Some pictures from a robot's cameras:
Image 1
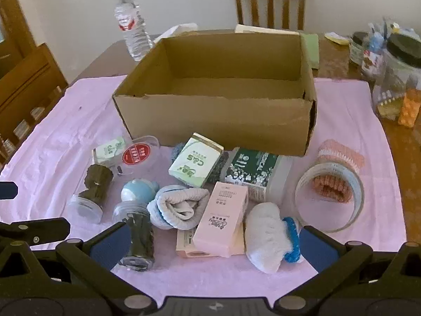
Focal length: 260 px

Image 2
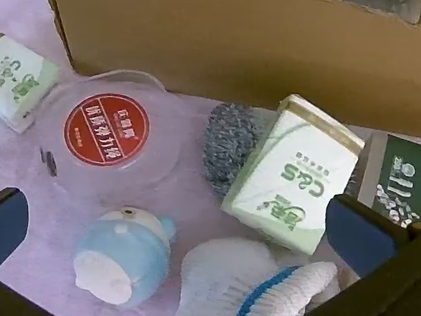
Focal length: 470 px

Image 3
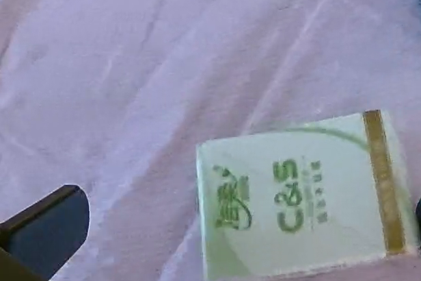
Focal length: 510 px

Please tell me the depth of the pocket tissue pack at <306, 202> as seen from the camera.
14.3cm
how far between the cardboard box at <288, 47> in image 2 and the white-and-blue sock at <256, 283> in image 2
11.6cm
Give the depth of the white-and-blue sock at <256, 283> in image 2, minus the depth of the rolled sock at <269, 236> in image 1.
-8.7cm
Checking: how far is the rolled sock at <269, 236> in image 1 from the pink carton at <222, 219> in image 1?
5.2cm
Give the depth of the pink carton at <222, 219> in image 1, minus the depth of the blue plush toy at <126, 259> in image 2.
7.6cm
